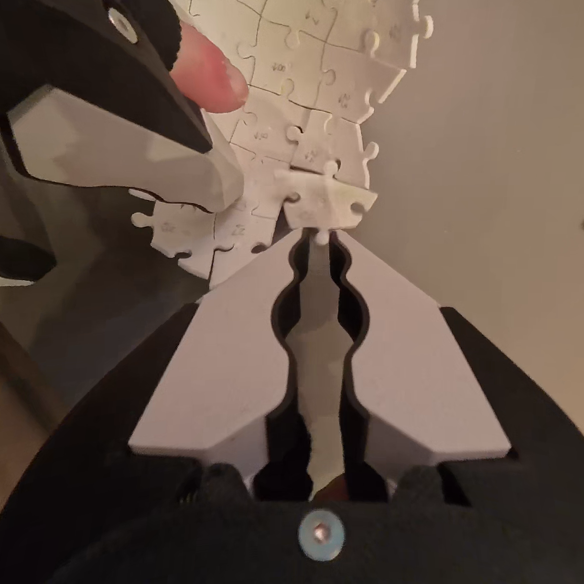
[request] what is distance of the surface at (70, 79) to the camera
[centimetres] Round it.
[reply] 7 cm
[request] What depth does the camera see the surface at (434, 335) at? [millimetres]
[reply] 85 mm
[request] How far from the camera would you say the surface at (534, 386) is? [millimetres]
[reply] 73 mm
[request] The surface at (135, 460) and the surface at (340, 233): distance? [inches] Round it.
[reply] 3 in
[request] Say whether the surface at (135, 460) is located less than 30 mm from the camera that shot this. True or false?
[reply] false
